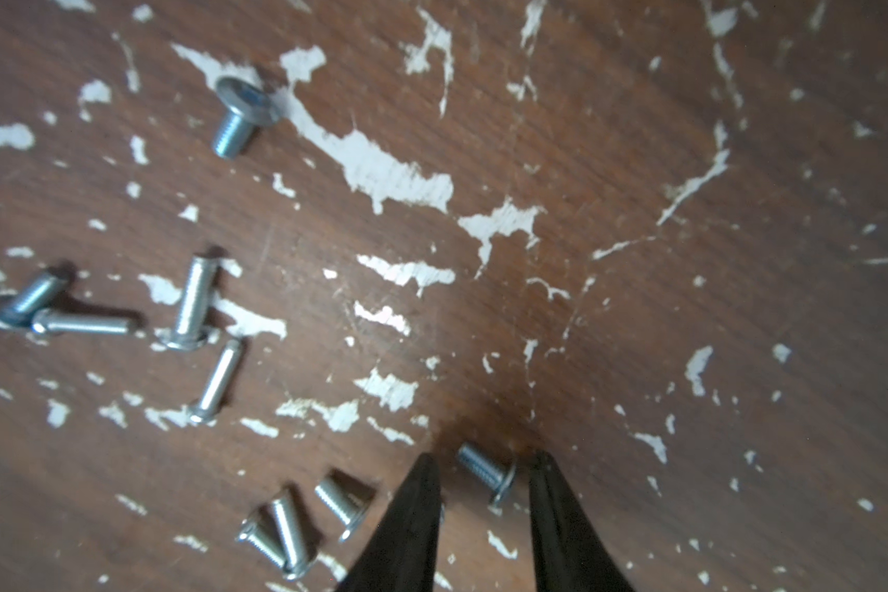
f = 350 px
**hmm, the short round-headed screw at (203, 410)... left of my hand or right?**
Left.

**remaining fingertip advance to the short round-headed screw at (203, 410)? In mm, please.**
Around 7 mm.

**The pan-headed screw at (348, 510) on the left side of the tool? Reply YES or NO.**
YES.

